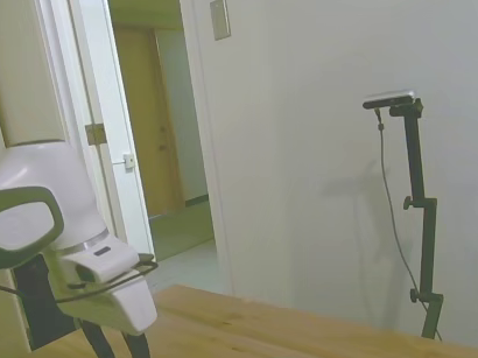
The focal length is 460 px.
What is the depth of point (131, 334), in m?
0.59
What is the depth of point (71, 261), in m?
0.56
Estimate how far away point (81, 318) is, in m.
0.67
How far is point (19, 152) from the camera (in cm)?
52.4
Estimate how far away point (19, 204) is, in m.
0.49
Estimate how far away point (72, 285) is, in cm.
59.7
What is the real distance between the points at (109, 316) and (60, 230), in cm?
13.6
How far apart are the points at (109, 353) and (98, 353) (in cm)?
1.6
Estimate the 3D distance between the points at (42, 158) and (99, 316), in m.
0.22
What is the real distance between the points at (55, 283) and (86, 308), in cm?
7.3
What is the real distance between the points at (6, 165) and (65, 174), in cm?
6.3
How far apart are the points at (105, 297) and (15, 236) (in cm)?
14.3
